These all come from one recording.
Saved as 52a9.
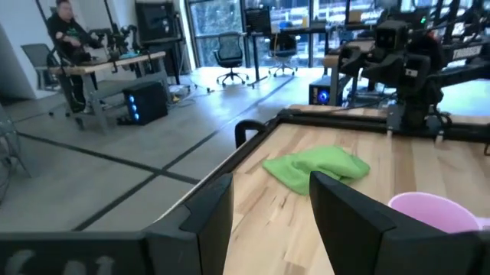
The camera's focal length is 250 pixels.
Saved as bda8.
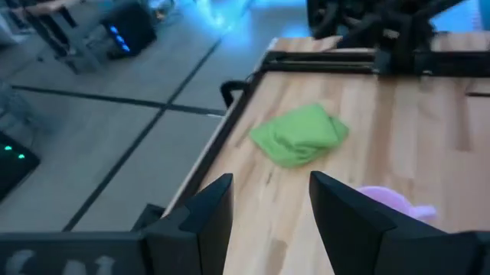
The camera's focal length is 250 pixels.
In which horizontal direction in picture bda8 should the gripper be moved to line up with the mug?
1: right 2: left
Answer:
1
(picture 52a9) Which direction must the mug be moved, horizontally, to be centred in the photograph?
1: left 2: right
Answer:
1
